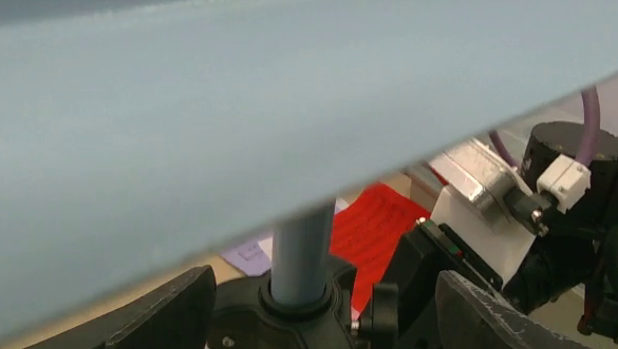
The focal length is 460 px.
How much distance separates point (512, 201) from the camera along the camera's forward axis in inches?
7.94

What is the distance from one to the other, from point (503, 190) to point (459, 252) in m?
0.055

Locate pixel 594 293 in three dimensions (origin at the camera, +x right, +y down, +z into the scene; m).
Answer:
(0.185, 0.077, 0.275)

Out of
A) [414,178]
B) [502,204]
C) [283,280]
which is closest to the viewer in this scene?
[283,280]

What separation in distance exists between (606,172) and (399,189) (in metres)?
0.515

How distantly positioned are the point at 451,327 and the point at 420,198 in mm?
558

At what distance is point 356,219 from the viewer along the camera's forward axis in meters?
0.712

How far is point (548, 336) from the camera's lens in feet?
0.276

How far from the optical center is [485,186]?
8.09 inches

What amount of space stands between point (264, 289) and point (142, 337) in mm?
70

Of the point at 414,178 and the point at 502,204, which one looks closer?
the point at 502,204

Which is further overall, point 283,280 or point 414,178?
point 414,178

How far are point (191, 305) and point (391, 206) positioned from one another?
0.601m

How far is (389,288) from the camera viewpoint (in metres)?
0.183

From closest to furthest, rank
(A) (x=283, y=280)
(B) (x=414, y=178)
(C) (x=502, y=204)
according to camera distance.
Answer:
(A) (x=283, y=280), (C) (x=502, y=204), (B) (x=414, y=178)

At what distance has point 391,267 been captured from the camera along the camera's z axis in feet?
0.864

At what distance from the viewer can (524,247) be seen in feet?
0.731

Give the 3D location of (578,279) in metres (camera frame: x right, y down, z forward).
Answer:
(0.180, 0.070, 0.286)

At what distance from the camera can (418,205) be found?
2.220 feet

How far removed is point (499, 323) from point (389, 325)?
0.277 feet

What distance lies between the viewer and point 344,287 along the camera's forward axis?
0.592ft

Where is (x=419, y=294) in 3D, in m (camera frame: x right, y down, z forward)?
(0.063, 0.068, 0.250)
